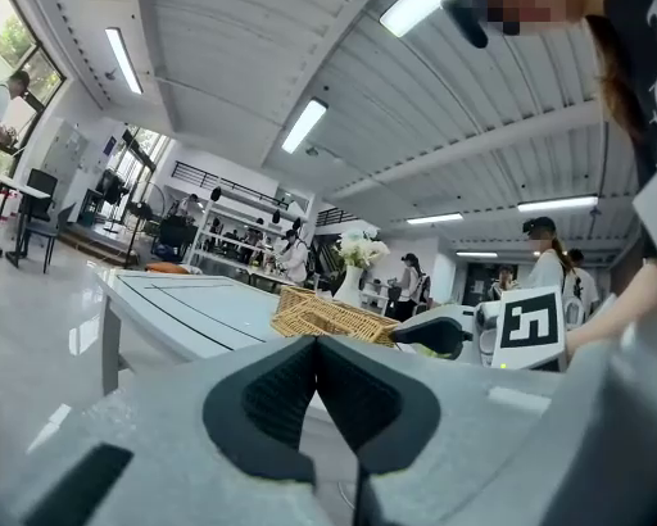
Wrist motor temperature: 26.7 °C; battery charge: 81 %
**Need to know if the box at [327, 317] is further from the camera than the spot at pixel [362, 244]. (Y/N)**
N.

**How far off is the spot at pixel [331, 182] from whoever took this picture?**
4.12 m.

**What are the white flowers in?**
The white flowers are in a white vase.

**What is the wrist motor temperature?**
26.7 °C

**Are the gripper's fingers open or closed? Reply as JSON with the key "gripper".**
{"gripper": "closed"}

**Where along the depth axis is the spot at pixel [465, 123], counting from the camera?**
1.65 m.

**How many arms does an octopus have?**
Eight arms

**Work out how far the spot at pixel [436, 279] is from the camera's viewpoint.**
4.82 m.

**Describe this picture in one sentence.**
A wide-angle view past a dark two-fingered gripper shows a bright indoor workspace with a white table, a wicker basket, white flowers in a vase and several people in the background.

